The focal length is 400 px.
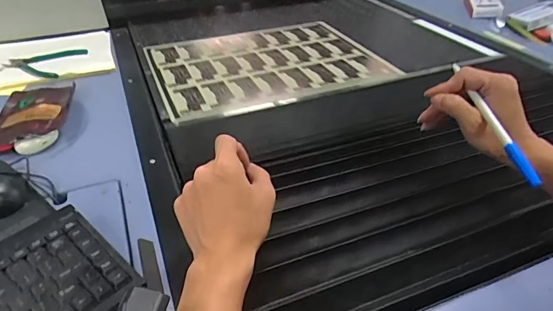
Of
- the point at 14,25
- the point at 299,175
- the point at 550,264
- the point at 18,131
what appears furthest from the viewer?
the point at 14,25

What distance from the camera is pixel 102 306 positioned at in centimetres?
35.0

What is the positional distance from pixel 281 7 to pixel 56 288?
0.954 m

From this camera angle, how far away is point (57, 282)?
14.33 inches

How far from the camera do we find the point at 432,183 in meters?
0.507

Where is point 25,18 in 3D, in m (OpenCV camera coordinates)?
(-0.628, -0.344, 1.004)

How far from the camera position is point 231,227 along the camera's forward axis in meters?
0.346

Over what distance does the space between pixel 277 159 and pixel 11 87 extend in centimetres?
52.8

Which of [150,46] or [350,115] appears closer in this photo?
[350,115]

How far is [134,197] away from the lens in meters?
0.488

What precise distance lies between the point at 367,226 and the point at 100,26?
2.694 feet

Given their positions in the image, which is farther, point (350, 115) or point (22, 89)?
point (22, 89)

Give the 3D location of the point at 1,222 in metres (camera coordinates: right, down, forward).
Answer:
(-0.309, 0.076, 0.451)

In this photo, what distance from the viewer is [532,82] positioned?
2.318 feet

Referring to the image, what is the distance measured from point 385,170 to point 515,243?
16.7cm

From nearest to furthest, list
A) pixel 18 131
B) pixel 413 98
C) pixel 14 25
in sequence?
pixel 18 131, pixel 413 98, pixel 14 25

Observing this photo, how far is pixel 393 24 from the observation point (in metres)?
1.029

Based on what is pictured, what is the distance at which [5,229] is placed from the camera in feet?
1.453

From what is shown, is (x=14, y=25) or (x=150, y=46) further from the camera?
(x=14, y=25)

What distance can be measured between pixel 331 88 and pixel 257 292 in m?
0.435

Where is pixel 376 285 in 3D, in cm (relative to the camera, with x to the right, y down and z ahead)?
(10.0, 13.0, 40.3)

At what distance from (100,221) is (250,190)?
0.649 ft

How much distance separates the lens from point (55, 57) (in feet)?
2.623
